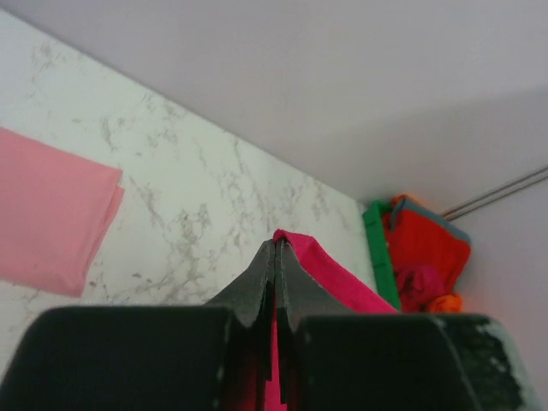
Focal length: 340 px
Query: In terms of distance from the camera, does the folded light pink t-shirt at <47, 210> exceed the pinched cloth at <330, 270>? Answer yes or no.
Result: yes
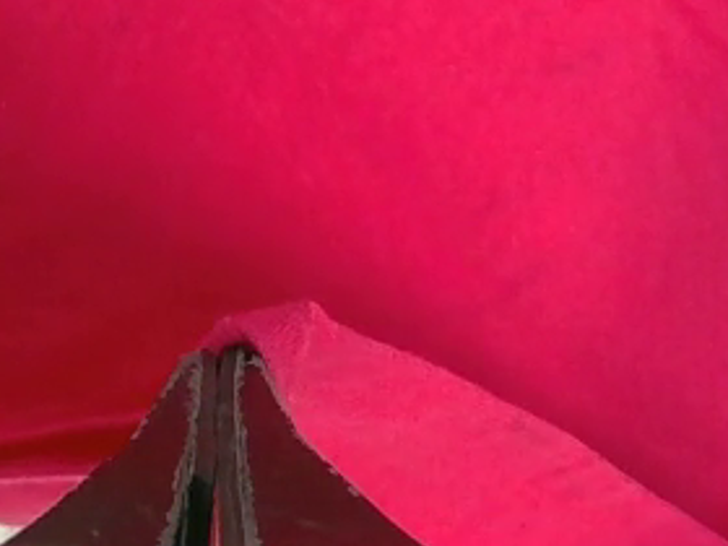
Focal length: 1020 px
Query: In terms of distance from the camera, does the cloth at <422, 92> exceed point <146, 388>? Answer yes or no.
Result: yes
